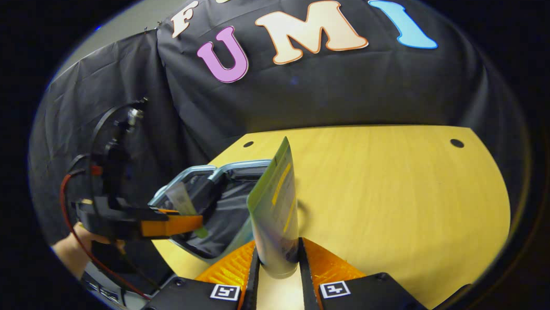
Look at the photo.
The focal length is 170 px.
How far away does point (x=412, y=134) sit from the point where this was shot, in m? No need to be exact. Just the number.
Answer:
0.43
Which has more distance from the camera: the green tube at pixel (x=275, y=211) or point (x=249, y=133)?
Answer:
point (x=249, y=133)
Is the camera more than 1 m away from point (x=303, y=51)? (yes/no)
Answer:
no
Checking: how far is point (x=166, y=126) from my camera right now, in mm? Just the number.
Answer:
872
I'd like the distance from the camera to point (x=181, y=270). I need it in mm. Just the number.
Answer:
269
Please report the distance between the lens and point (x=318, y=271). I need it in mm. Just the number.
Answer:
78
